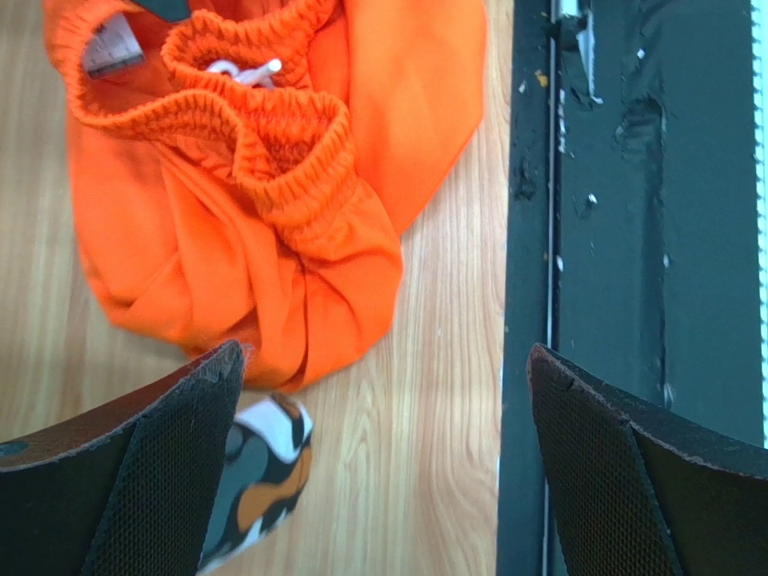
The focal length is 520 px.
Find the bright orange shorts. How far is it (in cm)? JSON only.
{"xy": [250, 189], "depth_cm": 25.0}
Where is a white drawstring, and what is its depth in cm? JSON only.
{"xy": [254, 77], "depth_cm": 28.5}
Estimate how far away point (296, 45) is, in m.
0.29
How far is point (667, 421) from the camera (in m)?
0.09
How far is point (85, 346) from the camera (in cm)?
32.3
